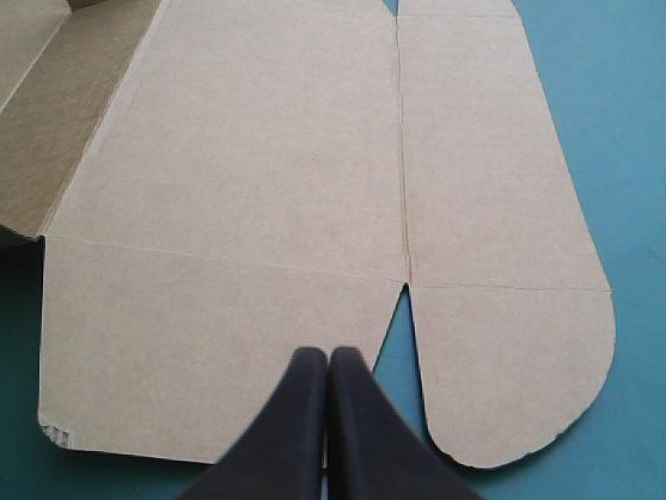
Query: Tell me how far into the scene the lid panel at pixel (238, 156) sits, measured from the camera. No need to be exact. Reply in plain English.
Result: Roughly 34 centimetres from the viewpoint.
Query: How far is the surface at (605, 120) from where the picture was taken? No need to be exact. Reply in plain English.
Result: Maybe 39 centimetres.
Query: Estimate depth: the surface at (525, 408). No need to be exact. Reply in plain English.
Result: Roughly 25 centimetres from the viewpoint.
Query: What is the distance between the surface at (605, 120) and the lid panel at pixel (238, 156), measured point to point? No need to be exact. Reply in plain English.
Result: Estimated: 24 centimetres.
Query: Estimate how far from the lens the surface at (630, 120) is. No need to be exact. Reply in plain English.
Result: I'd say 39 centimetres.
